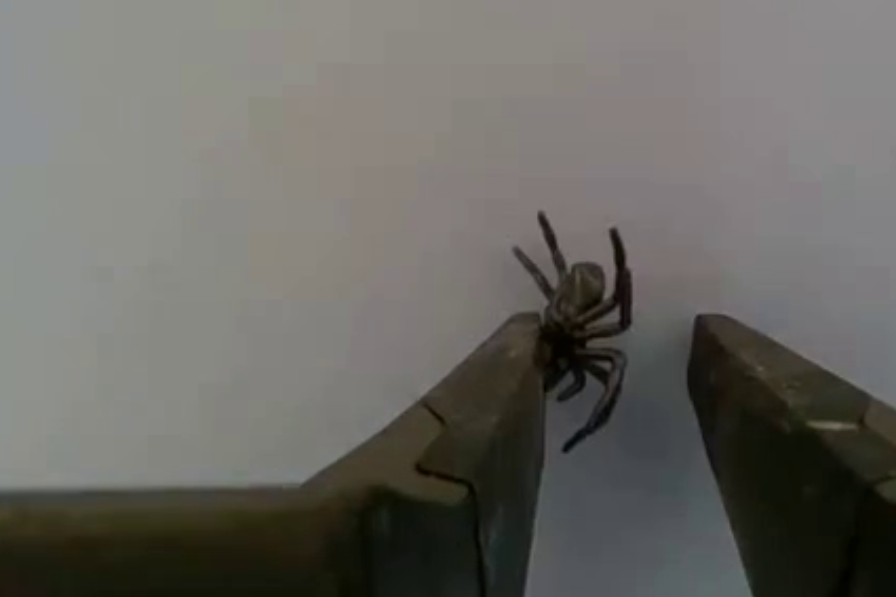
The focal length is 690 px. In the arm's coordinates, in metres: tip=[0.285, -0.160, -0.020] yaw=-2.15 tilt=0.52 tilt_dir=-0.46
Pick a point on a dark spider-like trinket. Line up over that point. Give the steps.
Dark spider-like trinket: pixel (578, 304)
Spot straight below the gripper: (616, 355)
Gap right in the image ≈ -0.006 m
Gap up in the image ≈ 0.007 m
Image right, in the arm's axes = (cos(yaw), sin(yaw)) = (cos(-2.15), sin(-2.15)) = (-0.547, -0.837)
Image up, in the arm's axes = (-sin(yaw), cos(yaw)) = (0.837, -0.547)
Move = gap right × image right + gap up × image up = -0.006 × (-0.547, -0.837) + 0.007 × (0.837, -0.547) = (0.009, 0.001) m
Target = tip + move = (0.285, -0.160) + (0.009, 0.001) = (0.294, -0.159) m
Distance to move = √(0.009² + 0.001²) = 0.009 m
Lined up before the move (within 0.02 m)? 0.009 < 0.02, so yes
